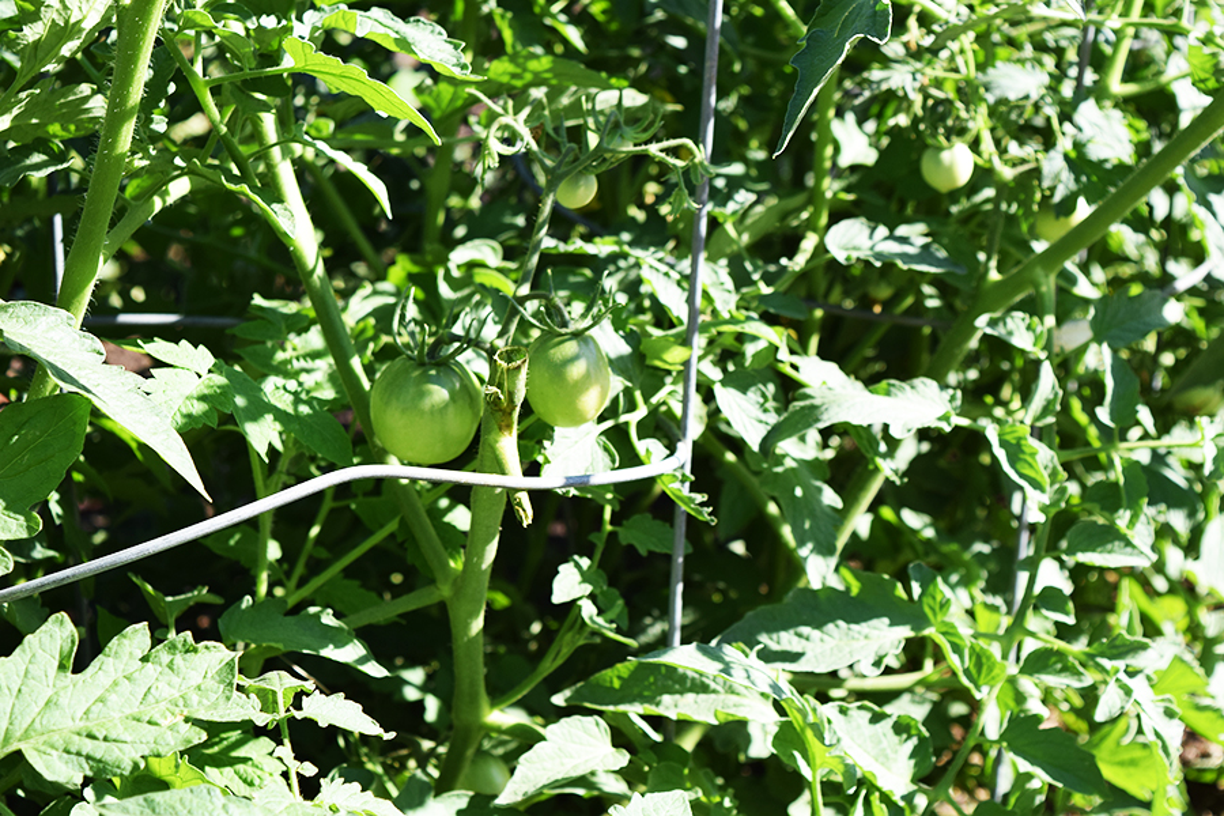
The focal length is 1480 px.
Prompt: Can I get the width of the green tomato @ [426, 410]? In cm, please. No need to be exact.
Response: 5cm

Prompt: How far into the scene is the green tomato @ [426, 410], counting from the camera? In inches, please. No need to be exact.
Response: 24in

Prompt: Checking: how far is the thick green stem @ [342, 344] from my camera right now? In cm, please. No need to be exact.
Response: 68cm

